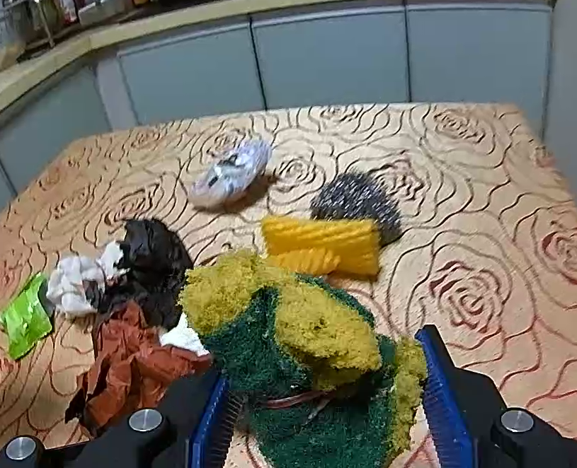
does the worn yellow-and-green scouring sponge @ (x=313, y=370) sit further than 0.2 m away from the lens no
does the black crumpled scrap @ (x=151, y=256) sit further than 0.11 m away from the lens yes
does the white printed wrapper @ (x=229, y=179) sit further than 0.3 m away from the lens yes
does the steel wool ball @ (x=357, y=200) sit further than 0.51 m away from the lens no
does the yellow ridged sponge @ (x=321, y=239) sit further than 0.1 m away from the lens yes
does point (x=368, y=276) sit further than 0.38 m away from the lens no
